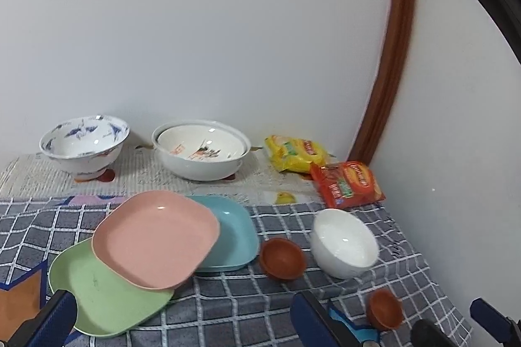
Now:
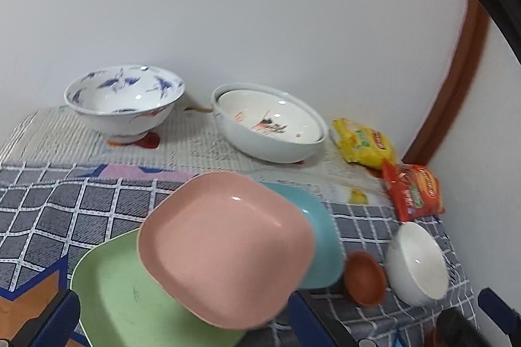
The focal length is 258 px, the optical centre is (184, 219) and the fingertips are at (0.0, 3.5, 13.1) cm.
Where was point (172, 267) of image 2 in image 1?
[118, 259]
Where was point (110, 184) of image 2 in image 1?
[76, 209]
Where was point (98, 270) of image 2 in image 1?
[68, 267]
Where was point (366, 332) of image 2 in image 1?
[288, 300]
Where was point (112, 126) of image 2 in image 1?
[77, 166]
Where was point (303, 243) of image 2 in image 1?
[210, 232]
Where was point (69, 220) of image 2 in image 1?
[47, 236]
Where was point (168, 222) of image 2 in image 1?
[114, 229]
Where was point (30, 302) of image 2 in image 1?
[21, 290]
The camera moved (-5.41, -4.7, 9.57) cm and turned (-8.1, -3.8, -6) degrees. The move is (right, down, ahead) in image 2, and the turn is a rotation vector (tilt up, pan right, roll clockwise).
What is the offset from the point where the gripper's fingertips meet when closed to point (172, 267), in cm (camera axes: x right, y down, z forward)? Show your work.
Match in image 1: (118, 259)
Lens distortion: small
Corrected for the turn = (118, 259) rotated by (8.1, 3.8, 6) degrees = (135, 216)
Shift in y = 216 − 267 = -51 px
Pixels from centre = 216 − 219 = -3 px
Depth = (focal length × move down − pixels from centre × move ahead) ÷ shift = (258 × (-4.7) − (-3) × 9.57) ÷ (-51) = (-1212.6 − (-28.71)) ÷ (-51) = -1183.89 ÷ (-51) = 23.2 cm
Right of the camera = (x − centre x) × depth ÷ focal length = (172 − 184) × 23.2 ÷ 258 = -1.1 cm
Down from the camera = (y − centre y) × depth ÷ focal length = (267 − 219) × 23.2 ÷ 258 = 4.3 cm
Offset = (right, down, depth) − fingertips = (-1.1, 4.3, 23.2) − (0.0, 3.5, 13.1) = (-1.1, 0.8, 10.1) cm
Would closing now pinch that exact spot? no
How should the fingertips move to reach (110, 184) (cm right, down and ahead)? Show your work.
Match in image 1: (76, 209)
Lens distortion: small
Corrected for the turn = (76, 209) rotated by (8.1, 3.8, 6) degrees = (97, 162)
Shift in y = 162 − 184 = -22 px
Pixels from centre = 162 − 219 = -57 px
Depth = (focal length × move down − pixels from centre × move ahead) ÷ shift = (258 × (-4.7) − (-57) × 9.57) ÷ (-22) = (-1212.6 − (-545.49)) ÷ (-22) = -667.11 ÷ (-22) = 30.3 cm
Right of the camera ≈ -9.0 cm
Down from the camera ≈ -4.3 cm
Offset = (right, down, depth) − fingertips = (-9.0, -4.3, 30.3) − (0.0, 3.5, 13.1) = (-9.0, -7.8, 17.2) cm
Would closing now pinch that exact spot? no
